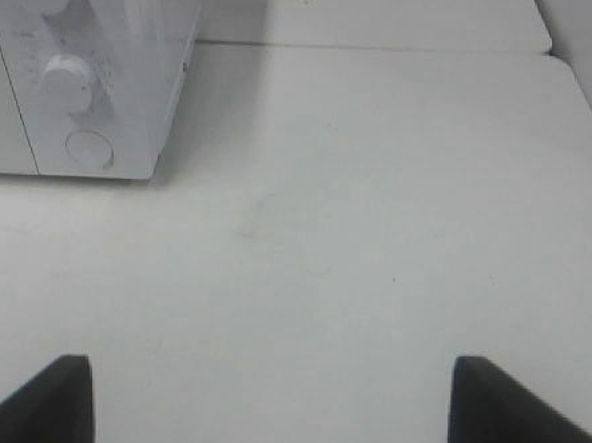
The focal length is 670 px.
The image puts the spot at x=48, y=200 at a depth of 21.4 in.
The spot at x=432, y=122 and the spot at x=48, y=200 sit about 14.0 in from each other.
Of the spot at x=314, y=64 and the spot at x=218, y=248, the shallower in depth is the spot at x=218, y=248.
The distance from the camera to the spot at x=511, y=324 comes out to 18.5 in.
